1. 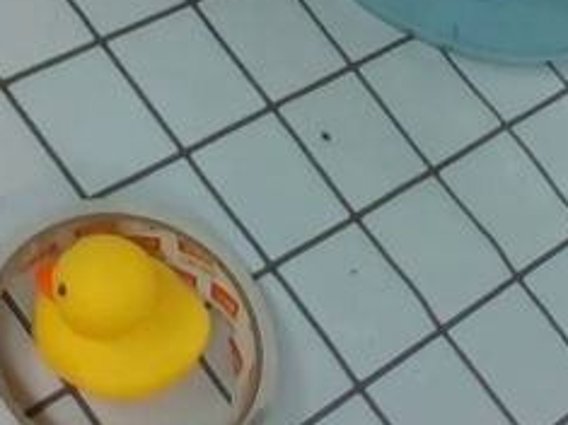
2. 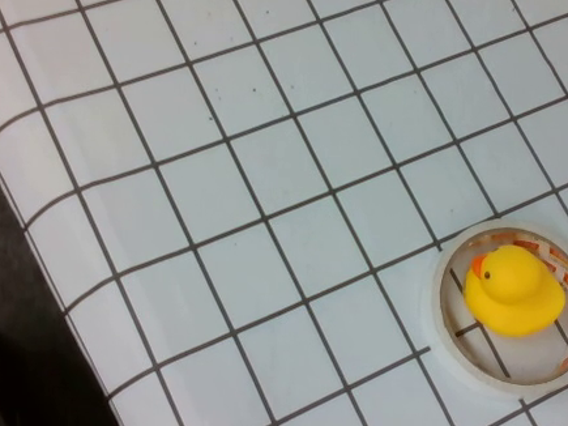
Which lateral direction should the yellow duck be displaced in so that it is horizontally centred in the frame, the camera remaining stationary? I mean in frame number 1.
right
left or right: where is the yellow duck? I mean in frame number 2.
right
